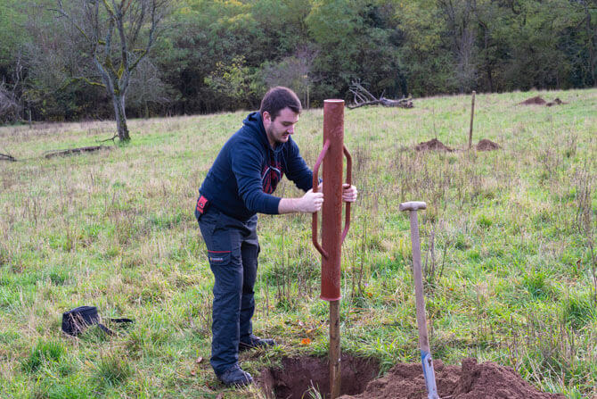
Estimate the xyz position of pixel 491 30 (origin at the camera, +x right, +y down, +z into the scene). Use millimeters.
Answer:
(17691, -15444, 41938)

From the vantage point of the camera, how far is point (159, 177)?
11.0m

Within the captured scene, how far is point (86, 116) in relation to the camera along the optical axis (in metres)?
42.2

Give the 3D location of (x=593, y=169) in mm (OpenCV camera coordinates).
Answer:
(5087, -522, 7875)

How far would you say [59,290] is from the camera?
5.17 m

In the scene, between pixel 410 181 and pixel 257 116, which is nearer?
pixel 257 116

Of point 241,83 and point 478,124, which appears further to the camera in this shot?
point 241,83

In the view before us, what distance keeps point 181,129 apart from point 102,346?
19235mm

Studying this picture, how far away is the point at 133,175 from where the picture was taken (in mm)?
11406

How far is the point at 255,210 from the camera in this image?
283cm

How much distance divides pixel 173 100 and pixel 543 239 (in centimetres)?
4364

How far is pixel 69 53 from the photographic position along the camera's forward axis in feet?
113

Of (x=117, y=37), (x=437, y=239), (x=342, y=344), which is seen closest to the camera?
(x=342, y=344)

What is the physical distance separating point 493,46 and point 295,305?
149 ft

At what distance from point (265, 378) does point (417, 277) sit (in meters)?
1.67

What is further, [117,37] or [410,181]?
[117,37]

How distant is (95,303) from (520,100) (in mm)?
21070

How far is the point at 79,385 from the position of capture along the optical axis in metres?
3.37

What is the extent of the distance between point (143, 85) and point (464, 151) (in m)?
32.8

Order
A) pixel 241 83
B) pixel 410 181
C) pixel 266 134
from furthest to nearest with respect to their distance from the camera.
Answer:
pixel 241 83 → pixel 410 181 → pixel 266 134

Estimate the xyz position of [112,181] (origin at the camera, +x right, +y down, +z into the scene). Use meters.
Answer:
(-4.30, -0.41, 10.59)

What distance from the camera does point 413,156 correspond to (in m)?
10.4

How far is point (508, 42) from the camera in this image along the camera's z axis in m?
41.6
